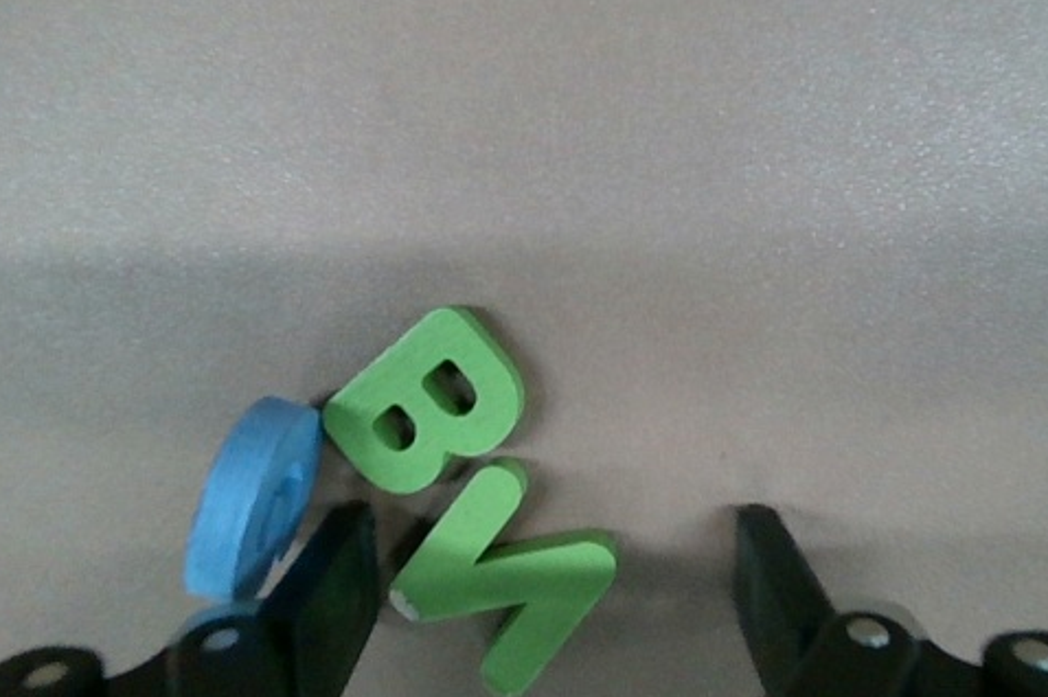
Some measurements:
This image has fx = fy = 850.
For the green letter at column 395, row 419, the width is 22 mm.
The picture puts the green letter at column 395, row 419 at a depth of 149 mm.
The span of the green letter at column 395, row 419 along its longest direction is 32 mm.
